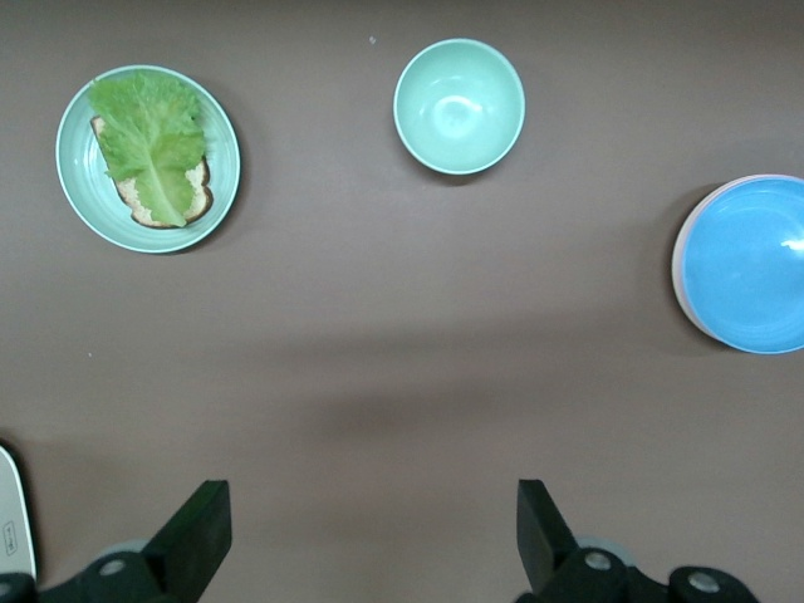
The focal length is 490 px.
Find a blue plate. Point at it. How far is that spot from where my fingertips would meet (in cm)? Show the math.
Where the fingertips would meet: at (375, 491), depth ≈ 16.4 cm
Blue plate: at (738, 254), depth ≈ 56.2 cm
Ahead = object depth − fingertip depth = 56.2 − 16.4 = 39.8 cm
Right of the fingertips ≈ 39.7 cm
Down from the fingertips ≈ -12.3 cm
Straight-line distance = √(ahead² + right² + down²) = √(39.8² + 39.7² + (-12.3)²) = 57.5 cm
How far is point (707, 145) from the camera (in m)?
0.556
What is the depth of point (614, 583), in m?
0.097
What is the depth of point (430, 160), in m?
0.532
